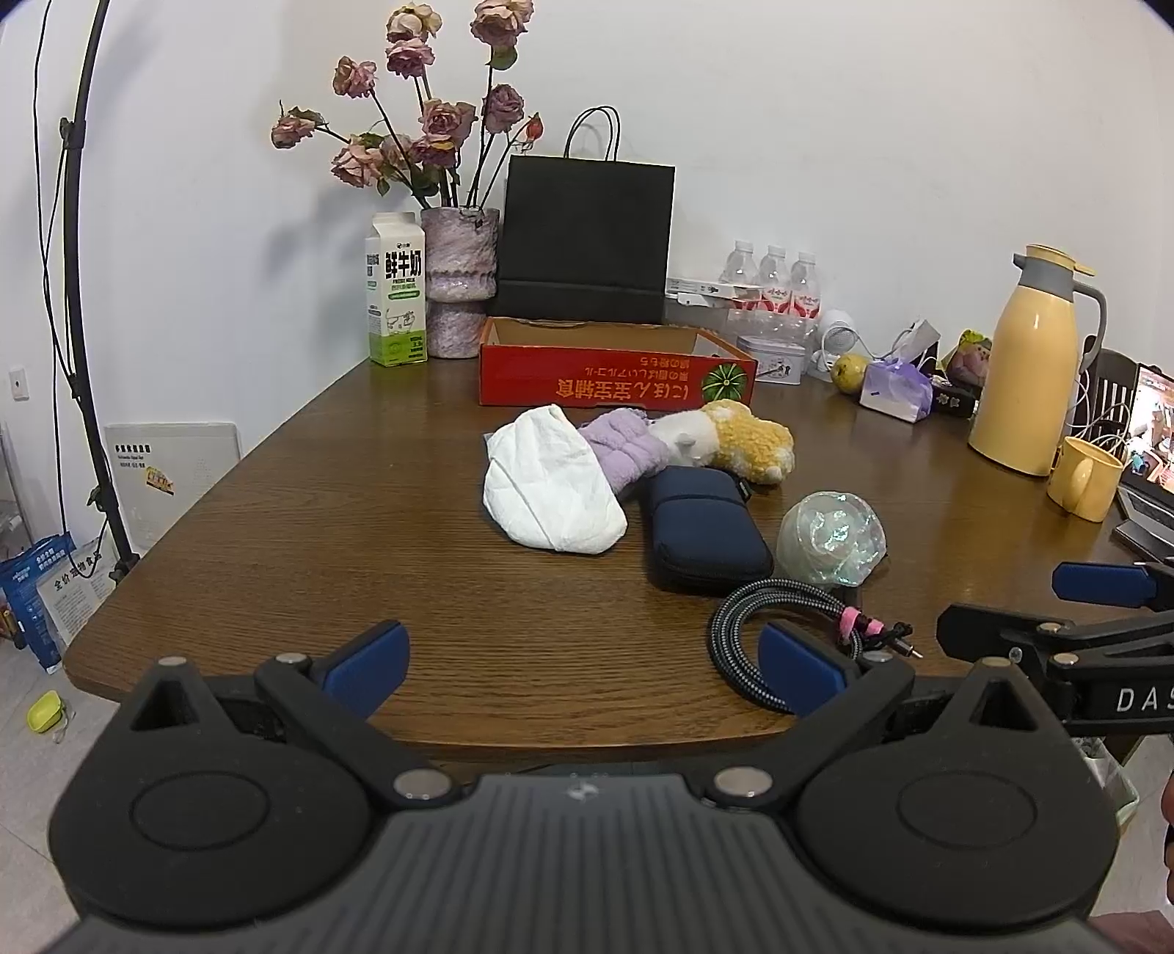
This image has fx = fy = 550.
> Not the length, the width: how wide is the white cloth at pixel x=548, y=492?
7.7 cm
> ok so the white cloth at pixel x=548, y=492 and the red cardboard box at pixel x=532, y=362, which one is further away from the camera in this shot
the red cardboard box
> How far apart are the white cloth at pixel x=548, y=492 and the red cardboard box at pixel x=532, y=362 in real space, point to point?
27.4 cm
